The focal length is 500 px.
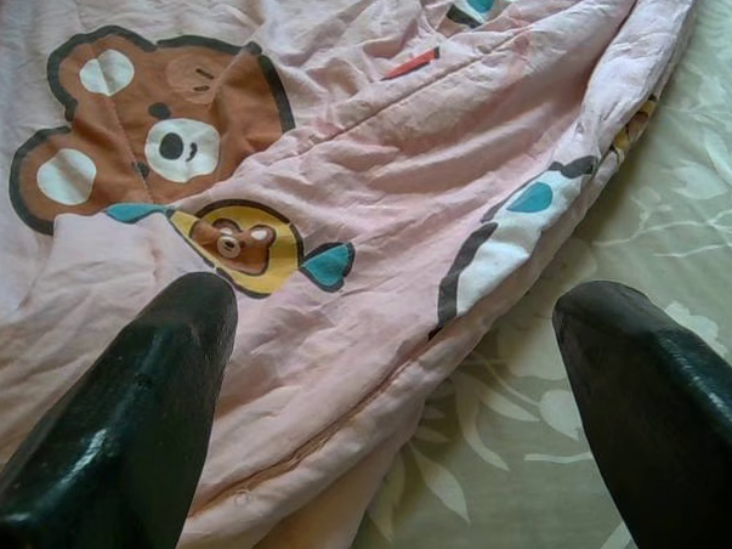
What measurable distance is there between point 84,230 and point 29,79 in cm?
18.3

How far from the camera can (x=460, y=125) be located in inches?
11.03

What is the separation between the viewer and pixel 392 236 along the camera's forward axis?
247 millimetres

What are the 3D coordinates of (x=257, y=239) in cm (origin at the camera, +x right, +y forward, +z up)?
(-5.2, 23.8, 1.7)

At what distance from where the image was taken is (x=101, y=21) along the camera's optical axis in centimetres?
32.9

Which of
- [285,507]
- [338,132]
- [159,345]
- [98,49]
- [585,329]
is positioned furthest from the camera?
[98,49]

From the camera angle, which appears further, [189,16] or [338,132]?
[189,16]

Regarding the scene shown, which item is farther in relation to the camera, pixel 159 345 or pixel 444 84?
pixel 444 84

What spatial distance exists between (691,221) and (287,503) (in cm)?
28.7

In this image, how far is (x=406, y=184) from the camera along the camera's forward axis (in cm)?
26.9

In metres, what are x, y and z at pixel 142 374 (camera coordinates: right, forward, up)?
(-0.029, 0.063, -0.013)

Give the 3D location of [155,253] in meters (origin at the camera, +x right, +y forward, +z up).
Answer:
(-0.087, 0.201, 0.009)

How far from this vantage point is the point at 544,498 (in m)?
0.239

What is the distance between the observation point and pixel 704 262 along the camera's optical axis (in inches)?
11.53

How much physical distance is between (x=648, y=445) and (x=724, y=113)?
36.8 cm

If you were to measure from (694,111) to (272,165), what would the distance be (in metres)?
0.295

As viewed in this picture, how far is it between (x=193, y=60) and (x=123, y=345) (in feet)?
0.996

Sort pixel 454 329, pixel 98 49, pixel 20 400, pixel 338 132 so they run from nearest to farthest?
pixel 20 400, pixel 454 329, pixel 338 132, pixel 98 49

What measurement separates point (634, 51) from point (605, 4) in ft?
0.138

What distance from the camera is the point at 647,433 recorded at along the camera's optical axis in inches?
2.80

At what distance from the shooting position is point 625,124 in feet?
0.923

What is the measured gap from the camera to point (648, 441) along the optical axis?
0.071 metres

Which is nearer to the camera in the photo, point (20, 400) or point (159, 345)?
point (159, 345)
